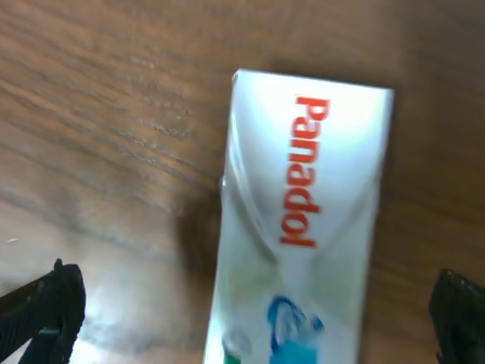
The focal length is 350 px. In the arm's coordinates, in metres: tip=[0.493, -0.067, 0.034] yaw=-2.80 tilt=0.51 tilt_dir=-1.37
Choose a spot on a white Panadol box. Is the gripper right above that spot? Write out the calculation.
White Panadol box: pixel (298, 223)
Spot straight below the gripper: (252, 281)
Gap right in the image ≈ 0.015 m
Gap up in the image ≈ 0.019 m
Image right, in the arm's axes = (cos(yaw), sin(yaw)) = (cos(-2.80), sin(-2.80)) = (-0.942, -0.335)
Image up, in the arm's axes = (-sin(yaw), cos(yaw)) = (0.335, -0.942)
Move = gap right × image right + gap up × image up = 0.015 × (-0.942, -0.335) + 0.019 × (0.335, -0.942) = (-0.008, -0.023) m
Goal = tip + move = (0.493, -0.067) + (-0.008, -0.023) = (0.485, -0.090) m
Length of the move = √((-0.008)² + (-0.023)²) = 0.024 m
Lined up (within 0.02 m)? 0.024 ≥ 0.02, so no
